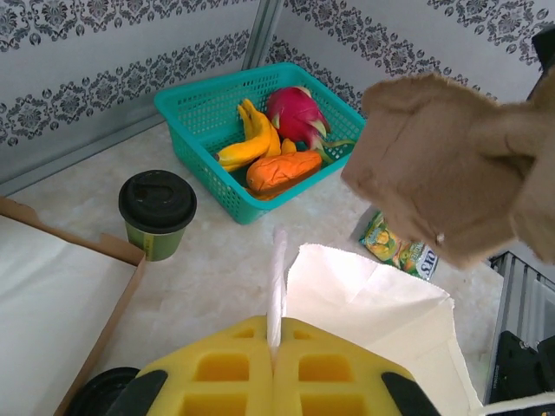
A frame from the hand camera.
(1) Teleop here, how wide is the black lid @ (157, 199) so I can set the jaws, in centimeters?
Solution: About 8.7 centimeters, judging by the image.
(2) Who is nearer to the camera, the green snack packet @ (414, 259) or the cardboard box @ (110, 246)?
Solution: the cardboard box
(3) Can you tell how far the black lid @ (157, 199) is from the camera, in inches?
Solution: Roughly 15.4 inches.
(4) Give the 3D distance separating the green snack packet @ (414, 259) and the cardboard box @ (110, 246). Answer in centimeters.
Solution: I get 49.0 centimeters.
